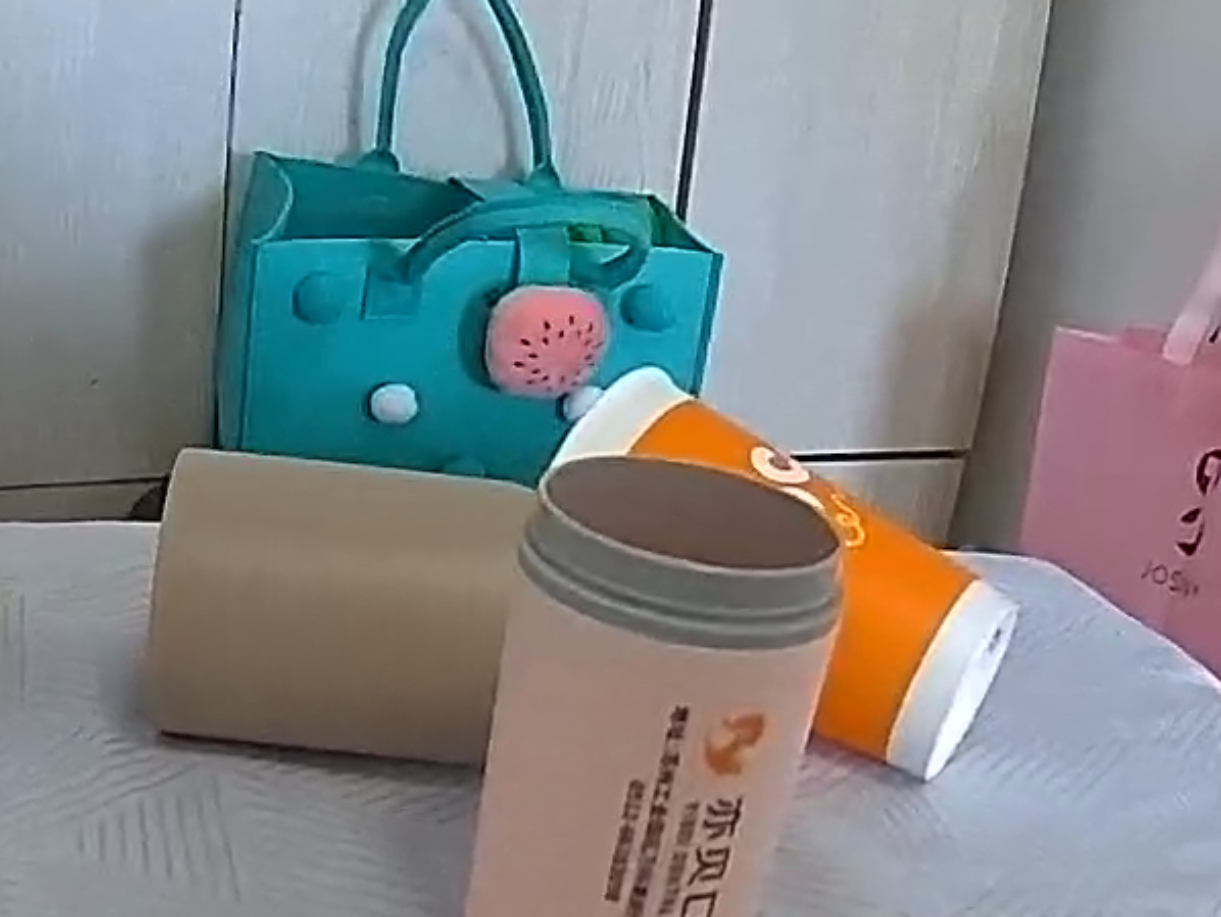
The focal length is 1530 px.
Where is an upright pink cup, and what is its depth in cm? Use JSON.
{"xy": [648, 795], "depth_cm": 27.2}
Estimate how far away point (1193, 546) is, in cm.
97.7
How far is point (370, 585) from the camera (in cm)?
37.8
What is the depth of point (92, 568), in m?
0.50
